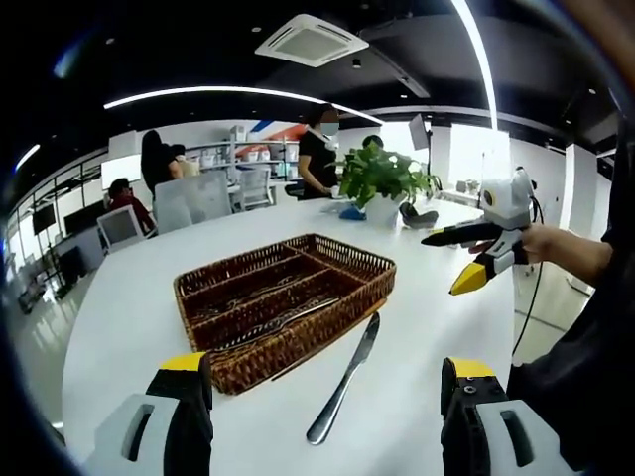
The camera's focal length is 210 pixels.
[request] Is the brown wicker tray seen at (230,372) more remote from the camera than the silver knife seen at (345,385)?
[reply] no
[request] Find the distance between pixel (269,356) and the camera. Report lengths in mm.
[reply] 201 millimetres
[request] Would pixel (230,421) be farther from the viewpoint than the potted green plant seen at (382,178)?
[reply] no
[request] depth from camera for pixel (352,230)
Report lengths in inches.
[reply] 28.9 inches
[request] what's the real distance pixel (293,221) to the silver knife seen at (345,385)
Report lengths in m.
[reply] 0.719 metres
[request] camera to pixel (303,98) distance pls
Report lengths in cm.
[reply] 349.1 centimetres
